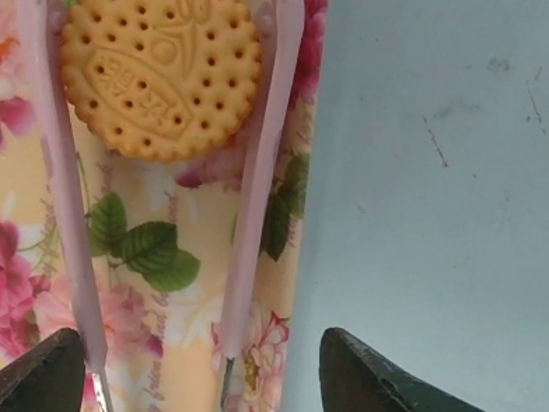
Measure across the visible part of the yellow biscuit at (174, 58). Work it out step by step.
True size ≈ 4.7 cm
Edges: (60, 58), (259, 58)
Size in the image = 259 - 60 = 199 px
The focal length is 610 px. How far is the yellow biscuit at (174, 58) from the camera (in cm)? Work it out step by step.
Depth = focal length * true size / size in the image = 610 * 4.7 / 199 = 14.4 cm
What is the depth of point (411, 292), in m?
0.177
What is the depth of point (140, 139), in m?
0.147
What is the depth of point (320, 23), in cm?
14.8
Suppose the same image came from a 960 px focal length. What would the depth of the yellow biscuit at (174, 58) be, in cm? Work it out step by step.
Depth = focal length * true size / size in the image = 960 * 4.7 / 199 = 22.7 cm
